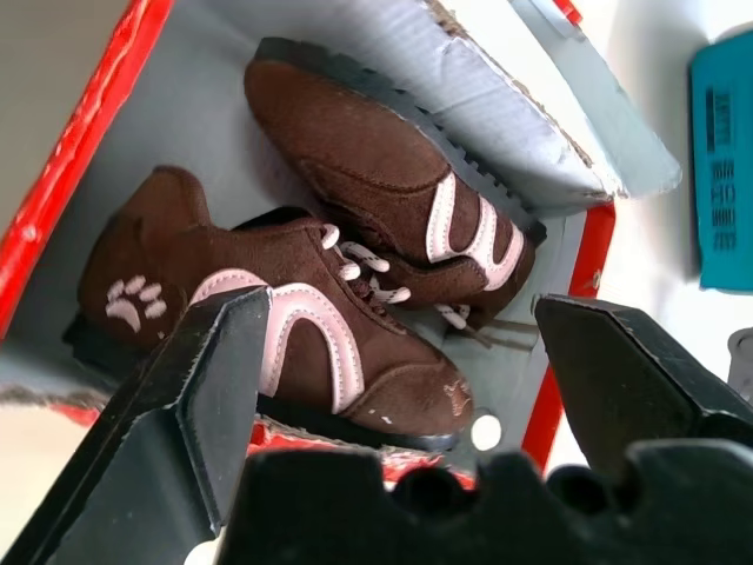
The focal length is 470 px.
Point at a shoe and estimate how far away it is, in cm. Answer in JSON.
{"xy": [398, 187], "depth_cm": 17.0}
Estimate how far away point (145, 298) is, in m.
0.132
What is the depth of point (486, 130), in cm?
19.3
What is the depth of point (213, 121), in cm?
18.9
